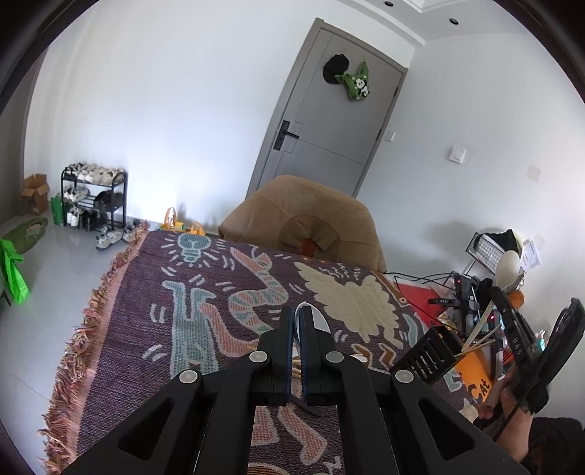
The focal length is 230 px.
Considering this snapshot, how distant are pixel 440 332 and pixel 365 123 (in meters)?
1.710

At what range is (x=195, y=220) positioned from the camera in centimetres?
169.4

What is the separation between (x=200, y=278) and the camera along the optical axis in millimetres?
391

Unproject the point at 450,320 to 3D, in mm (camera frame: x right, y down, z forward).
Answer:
(498, 212, 570)

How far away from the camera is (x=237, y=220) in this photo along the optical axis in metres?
0.684

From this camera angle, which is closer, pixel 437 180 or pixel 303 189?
pixel 303 189

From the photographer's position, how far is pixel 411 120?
1248 millimetres

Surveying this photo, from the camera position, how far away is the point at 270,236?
72.1 centimetres

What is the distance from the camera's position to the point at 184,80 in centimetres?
107.5

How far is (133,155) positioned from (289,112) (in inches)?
48.08

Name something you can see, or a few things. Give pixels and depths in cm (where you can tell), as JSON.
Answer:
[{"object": "brown chair", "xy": [311, 219], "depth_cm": 75.5}, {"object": "black slotted holder", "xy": [428, 354], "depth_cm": 28.2}, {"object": "wooden chopsticks", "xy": [475, 348]}, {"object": "woven patterned cloth", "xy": [146, 329], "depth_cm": 25.5}]

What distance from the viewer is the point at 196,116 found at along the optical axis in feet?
4.130

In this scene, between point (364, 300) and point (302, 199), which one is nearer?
point (364, 300)

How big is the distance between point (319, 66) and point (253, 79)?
1.608 ft

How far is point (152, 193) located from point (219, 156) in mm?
623

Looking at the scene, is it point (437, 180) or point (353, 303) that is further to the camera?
point (437, 180)

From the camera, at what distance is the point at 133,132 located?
117.1cm

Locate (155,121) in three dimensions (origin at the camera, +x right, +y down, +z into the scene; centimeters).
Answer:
(-100.4, -96.1, 118.4)
